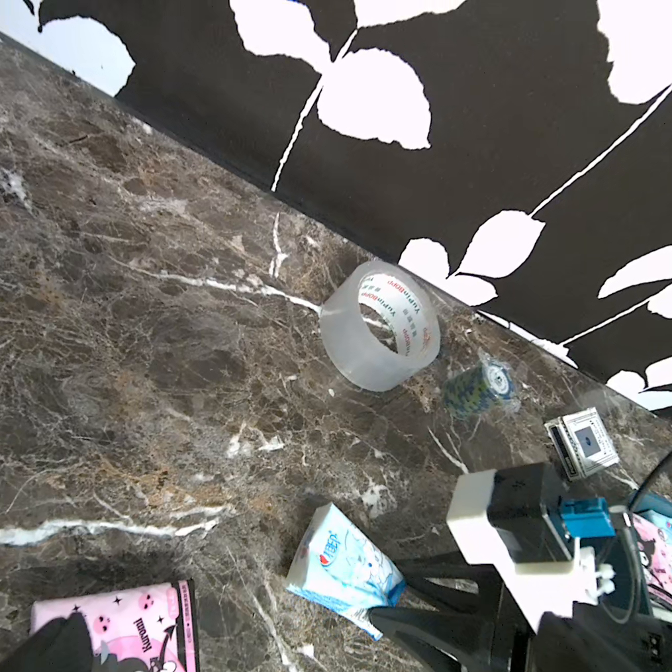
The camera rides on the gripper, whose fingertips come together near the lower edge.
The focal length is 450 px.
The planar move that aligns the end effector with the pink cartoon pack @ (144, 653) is 8.2 cm left and 10.9 cm down.
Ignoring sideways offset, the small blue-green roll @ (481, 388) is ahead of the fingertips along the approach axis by 29.4 cm.
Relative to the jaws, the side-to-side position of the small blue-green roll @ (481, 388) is 14.4 cm right.
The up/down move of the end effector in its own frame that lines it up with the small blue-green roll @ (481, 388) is 9.5 cm down.
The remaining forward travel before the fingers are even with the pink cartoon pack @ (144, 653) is 7.0 cm.
